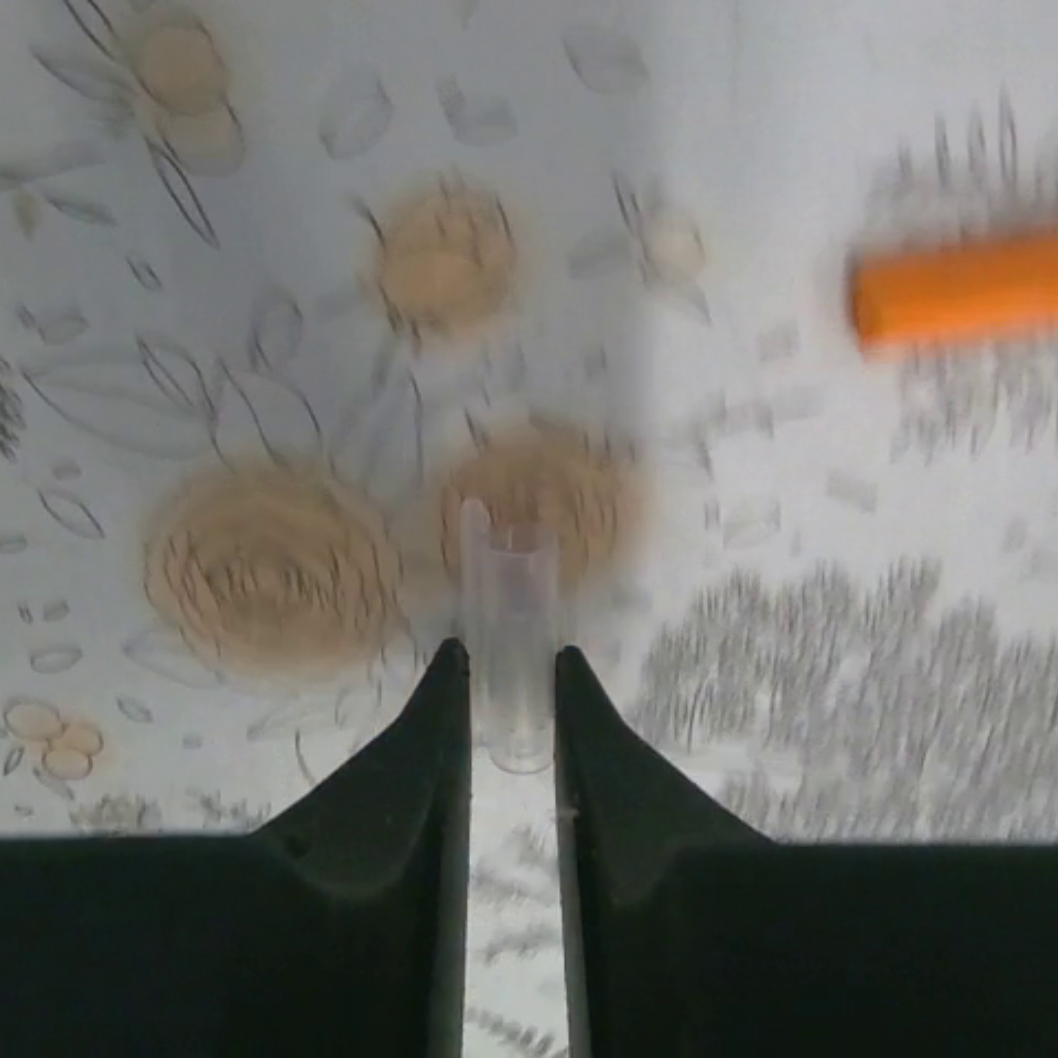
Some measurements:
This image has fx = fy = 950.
Input: Can you estimate how wide the translucent tubular cap actually is? Report lengths in mm.
Output: 15 mm
